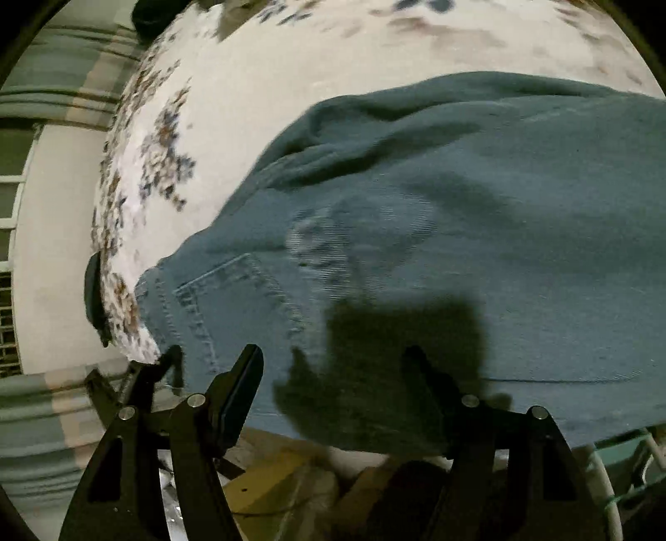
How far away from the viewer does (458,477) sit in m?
0.04

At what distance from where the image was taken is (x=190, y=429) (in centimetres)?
5.4

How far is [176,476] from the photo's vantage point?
37 millimetres

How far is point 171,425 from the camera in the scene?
0.06m

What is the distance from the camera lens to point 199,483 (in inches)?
1.44
